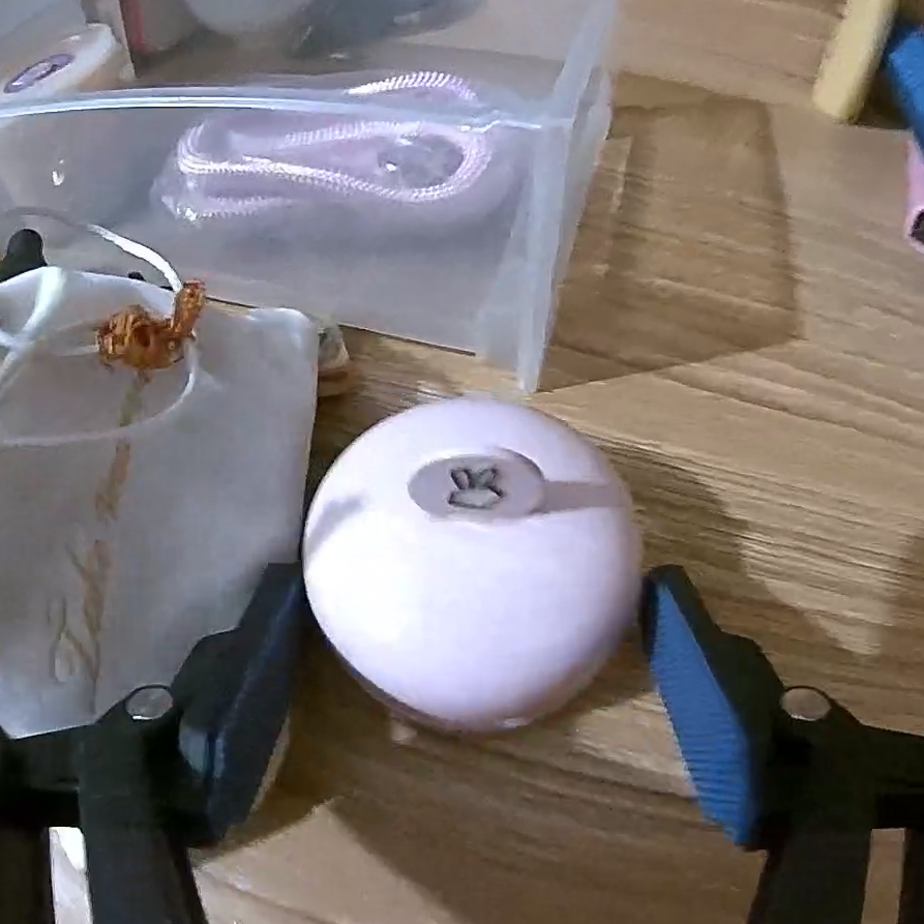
Q: In the image, which direction should the white drawstring pouch be nudged to increase its distance from the cream bottle at [857, 33], left or right?
A: left
Q: Wiping the photo from its right edge toward its left edge, which gets reached sooner, the white drawstring pouch or the cream bottle at [857, 33]?
A: the cream bottle
Q: Suppose a depth-based mist overlay is applied to the picture. Which of the white drawstring pouch or the cream bottle at [857, 33] would be hidden more by the mist?
A: the cream bottle
Q: Under the convention that brightness falls off with distance from the lens in a depth image, which object shows up more dimly, the cream bottle at [857, 33] or the white drawstring pouch?
A: the cream bottle
